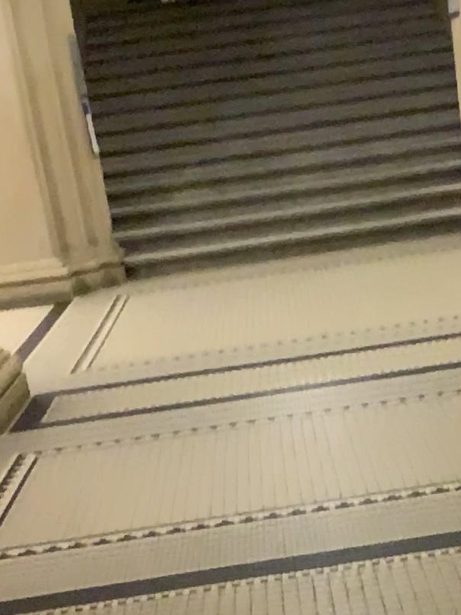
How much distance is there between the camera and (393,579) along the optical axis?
10.7ft

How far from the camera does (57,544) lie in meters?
3.92

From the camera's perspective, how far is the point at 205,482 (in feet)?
14.2

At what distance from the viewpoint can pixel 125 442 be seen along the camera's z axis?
16.2 ft
